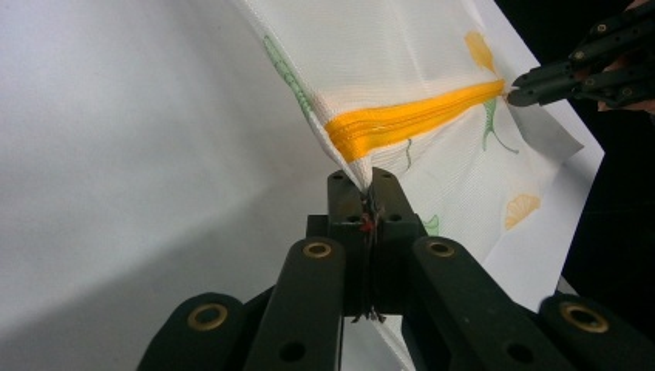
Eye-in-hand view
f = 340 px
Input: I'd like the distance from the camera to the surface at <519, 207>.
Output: about 10.4 inches
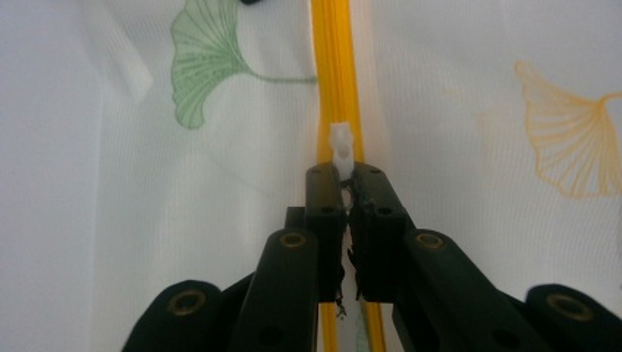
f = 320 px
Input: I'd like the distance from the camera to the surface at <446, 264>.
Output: about 2.5 inches
